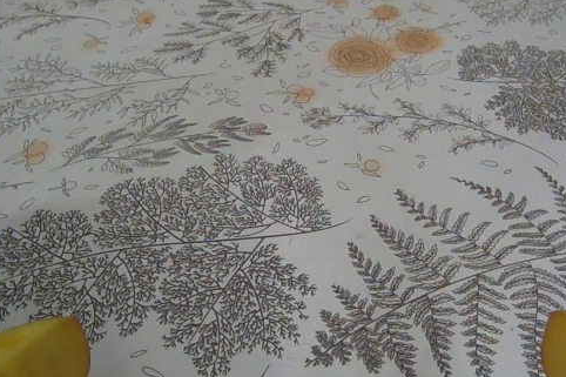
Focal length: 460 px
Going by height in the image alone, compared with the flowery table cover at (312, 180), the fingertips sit lower.
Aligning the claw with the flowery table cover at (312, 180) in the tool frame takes 0.001 m right and 0.030 m down.
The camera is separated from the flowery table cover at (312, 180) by 0.223 m.
